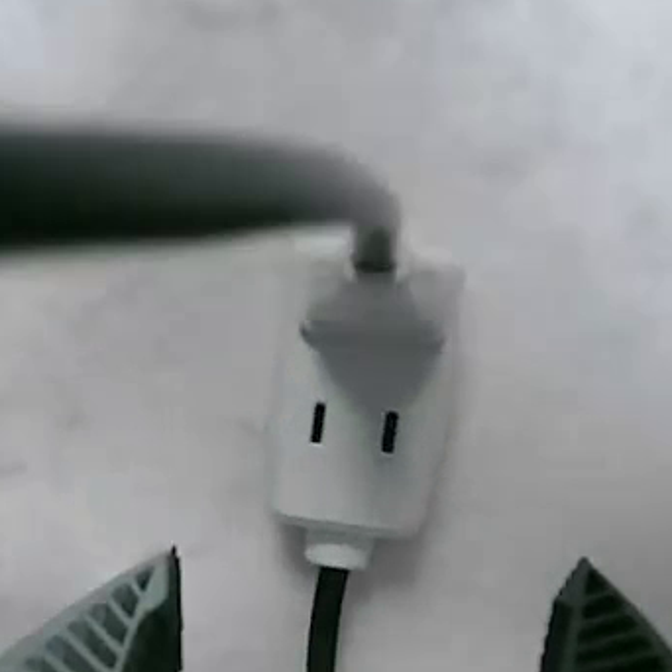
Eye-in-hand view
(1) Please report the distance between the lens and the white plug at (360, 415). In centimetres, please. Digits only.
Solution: 15.8
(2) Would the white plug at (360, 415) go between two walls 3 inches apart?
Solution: Yes.
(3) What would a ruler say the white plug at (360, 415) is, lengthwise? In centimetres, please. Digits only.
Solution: 5.4
